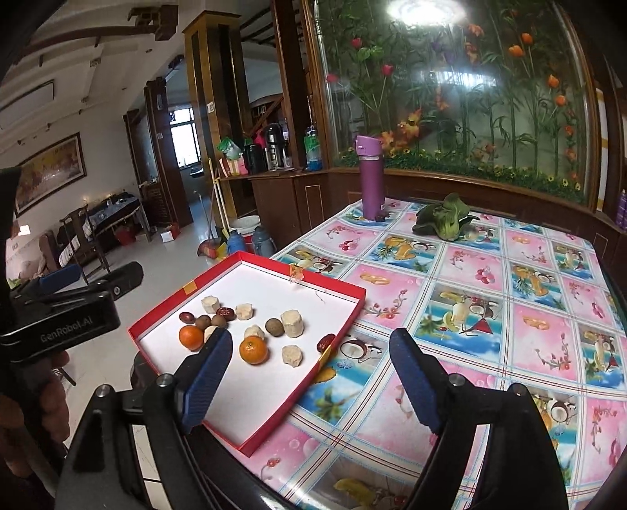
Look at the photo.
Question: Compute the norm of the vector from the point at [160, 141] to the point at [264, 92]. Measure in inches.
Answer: 120.7 inches

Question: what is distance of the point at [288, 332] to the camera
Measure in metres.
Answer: 0.295 metres

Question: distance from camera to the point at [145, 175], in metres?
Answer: 3.627 metres

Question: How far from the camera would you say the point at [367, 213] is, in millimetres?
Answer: 620 millimetres

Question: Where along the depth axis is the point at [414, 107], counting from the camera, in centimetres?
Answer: 106.1 centimetres

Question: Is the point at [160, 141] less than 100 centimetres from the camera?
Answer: No

